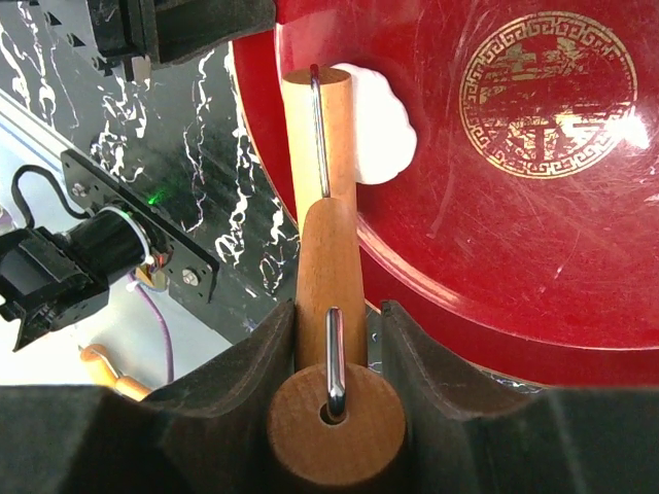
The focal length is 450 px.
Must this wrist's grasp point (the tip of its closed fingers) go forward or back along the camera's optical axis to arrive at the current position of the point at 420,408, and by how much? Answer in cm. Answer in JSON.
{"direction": "back", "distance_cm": 8.7}

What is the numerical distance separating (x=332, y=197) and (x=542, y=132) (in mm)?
96

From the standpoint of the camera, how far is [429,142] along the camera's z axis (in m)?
0.225

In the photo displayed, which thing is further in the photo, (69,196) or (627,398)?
(69,196)

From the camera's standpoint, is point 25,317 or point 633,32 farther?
point 25,317

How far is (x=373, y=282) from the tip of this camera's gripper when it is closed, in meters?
0.141

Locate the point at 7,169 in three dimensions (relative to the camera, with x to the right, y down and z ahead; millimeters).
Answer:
(-394, -95, 558)

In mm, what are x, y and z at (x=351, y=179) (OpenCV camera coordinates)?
(10, -30, 199)

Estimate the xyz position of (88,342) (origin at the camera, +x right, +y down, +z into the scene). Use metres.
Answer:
(-0.423, 0.167, 0.792)

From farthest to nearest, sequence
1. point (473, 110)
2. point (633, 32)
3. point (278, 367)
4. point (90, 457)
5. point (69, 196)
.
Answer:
1. point (69, 196)
2. point (473, 110)
3. point (633, 32)
4. point (278, 367)
5. point (90, 457)

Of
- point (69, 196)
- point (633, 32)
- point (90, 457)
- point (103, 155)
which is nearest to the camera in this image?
point (90, 457)

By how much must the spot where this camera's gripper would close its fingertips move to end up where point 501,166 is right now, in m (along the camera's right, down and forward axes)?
(0.085, -0.058, 0.061)

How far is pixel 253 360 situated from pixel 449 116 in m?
0.165

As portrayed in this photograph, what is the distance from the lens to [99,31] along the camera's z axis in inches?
5.95

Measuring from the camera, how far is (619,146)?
0.585ft

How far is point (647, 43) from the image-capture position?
0.156m

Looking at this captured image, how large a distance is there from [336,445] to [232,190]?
11.04 inches

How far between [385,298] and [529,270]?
9.0 cm

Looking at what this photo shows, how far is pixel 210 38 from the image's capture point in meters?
0.205

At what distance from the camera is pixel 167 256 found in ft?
1.468

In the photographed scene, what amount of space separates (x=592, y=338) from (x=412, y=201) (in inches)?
4.86

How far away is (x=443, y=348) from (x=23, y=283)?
0.354m

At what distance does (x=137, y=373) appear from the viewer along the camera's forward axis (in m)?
0.737

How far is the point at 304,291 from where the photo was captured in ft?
0.469

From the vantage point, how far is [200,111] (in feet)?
1.019

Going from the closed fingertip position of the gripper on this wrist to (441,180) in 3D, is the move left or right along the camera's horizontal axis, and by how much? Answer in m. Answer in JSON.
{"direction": "right", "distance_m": 0.061}

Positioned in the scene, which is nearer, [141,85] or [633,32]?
[633,32]
